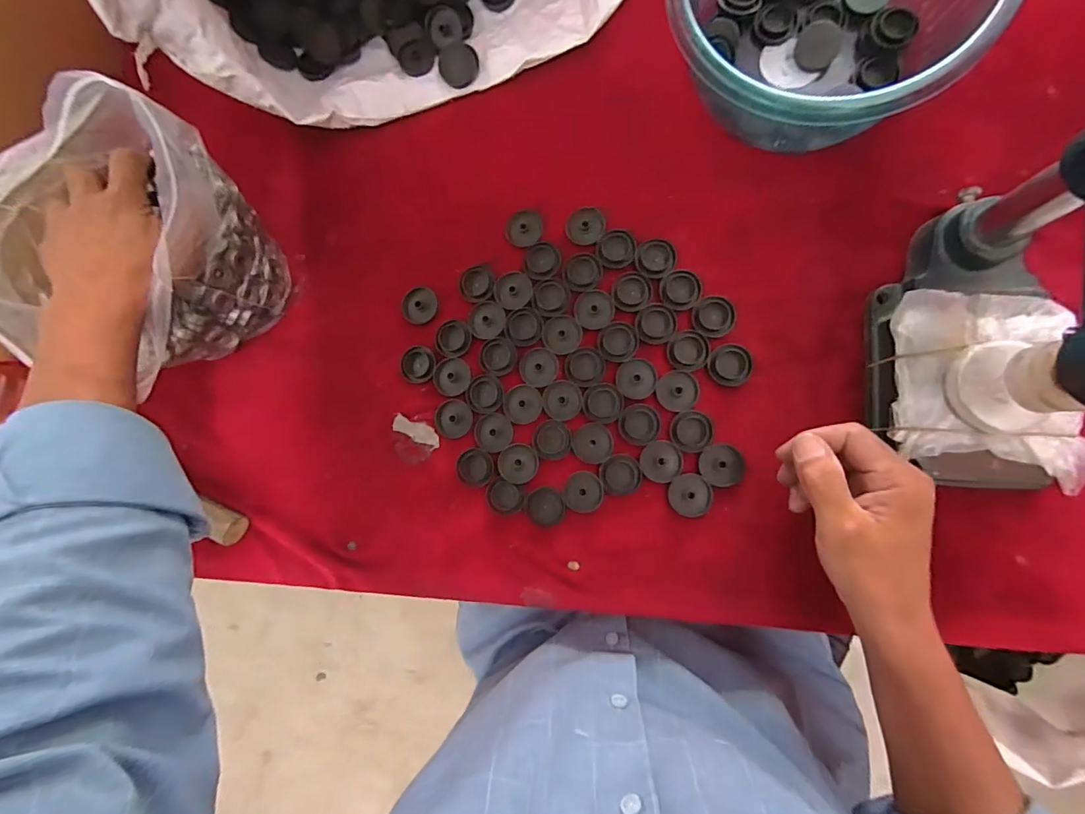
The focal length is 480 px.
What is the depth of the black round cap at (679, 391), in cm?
38.1
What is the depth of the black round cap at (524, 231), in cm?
41.4
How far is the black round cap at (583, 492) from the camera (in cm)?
38.7
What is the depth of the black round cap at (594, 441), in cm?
38.8
